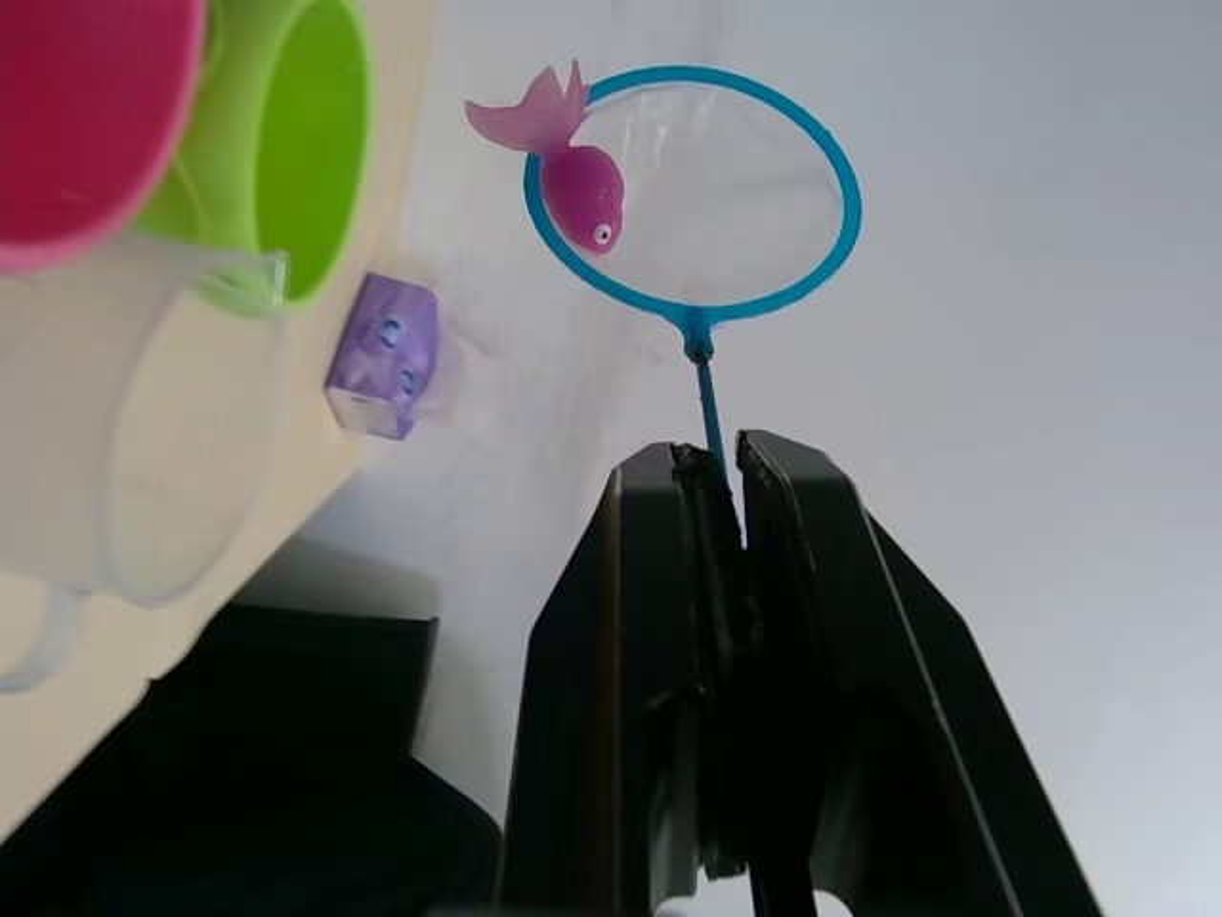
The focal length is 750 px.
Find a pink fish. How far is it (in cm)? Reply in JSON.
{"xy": [583, 182], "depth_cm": 16.2}
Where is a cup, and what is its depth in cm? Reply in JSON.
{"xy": [243, 182], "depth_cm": 23.8}
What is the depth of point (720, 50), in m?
0.530
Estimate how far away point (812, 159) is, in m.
0.176
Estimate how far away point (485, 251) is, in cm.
59.0
